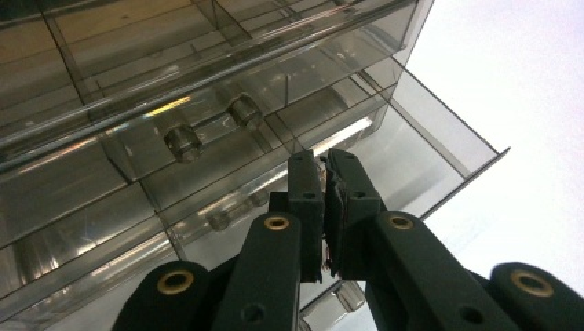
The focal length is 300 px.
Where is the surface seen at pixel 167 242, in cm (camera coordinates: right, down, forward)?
(-7.1, 4.4, 17.1)

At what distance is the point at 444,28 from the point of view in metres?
0.294

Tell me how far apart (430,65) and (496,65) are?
6.0 cm

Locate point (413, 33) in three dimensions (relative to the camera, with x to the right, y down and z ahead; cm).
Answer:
(6.3, -6.7, 15.1)

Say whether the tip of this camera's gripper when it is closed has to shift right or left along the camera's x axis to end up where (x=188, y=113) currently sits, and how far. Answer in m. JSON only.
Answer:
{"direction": "left", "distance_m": 0.046}

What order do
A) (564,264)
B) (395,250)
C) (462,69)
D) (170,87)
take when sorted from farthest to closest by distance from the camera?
(462,69), (564,264), (170,87), (395,250)

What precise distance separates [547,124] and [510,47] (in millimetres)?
94

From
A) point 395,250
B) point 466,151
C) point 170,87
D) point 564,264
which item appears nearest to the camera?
point 395,250

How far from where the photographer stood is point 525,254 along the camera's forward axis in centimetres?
17.8

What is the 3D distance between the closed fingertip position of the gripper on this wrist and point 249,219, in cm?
8.1

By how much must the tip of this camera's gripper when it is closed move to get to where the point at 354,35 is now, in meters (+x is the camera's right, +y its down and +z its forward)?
(0.017, -0.063, 0.016)

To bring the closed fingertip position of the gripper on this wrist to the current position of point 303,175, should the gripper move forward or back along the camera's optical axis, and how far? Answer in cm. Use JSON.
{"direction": "back", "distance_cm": 1.9}

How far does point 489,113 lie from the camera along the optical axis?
9.25 inches

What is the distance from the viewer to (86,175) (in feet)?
0.326

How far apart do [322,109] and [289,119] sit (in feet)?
0.086

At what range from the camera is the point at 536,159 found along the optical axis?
0.214 meters

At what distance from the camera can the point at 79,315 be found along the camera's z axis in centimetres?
15.1

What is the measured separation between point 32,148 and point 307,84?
100mm

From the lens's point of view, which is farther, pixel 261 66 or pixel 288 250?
pixel 261 66

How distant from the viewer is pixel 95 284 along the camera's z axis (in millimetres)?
157

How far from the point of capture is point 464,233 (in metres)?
0.183

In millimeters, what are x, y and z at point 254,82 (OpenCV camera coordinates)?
(-14, -31, 113)

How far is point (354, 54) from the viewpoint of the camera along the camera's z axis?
13.8 centimetres

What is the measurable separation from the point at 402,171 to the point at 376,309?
0.476 ft

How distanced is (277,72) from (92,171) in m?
0.075

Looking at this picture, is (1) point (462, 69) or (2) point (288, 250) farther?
(1) point (462, 69)

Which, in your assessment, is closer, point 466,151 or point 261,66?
point 261,66
